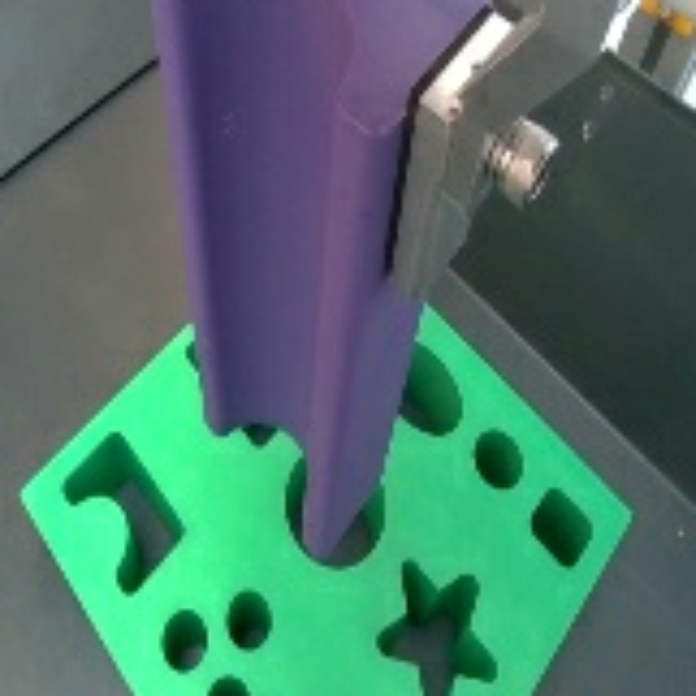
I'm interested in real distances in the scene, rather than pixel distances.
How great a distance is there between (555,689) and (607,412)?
139 mm

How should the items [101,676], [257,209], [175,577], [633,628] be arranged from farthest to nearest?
[633,628], [101,676], [175,577], [257,209]

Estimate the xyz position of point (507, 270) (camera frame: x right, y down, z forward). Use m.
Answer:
(0.106, -0.040, 0.467)

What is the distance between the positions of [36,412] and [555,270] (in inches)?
13.33

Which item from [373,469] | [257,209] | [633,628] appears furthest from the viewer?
[633,628]

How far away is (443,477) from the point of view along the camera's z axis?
1.232 ft

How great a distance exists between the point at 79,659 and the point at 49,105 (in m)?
0.32

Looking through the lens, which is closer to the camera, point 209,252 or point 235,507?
point 209,252

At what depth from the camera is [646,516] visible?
1.426ft

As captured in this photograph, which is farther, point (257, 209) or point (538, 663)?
point (538, 663)

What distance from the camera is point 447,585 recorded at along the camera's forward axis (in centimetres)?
35.5

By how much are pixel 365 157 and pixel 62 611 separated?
0.34m

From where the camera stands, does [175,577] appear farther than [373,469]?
Yes

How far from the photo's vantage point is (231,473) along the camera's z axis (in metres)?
0.36

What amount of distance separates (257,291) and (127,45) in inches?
17.28

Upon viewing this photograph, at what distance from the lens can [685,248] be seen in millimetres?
382

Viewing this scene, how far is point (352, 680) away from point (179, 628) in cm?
8.9

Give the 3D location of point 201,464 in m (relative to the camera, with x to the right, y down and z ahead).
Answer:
(-0.080, 0.047, 0.364)

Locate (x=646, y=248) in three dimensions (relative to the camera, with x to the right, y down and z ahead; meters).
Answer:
(0.166, -0.043, 0.396)

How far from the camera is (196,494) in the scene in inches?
14.01

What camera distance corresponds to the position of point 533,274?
1.490ft

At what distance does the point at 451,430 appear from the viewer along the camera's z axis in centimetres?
41.4

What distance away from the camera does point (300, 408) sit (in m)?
0.21
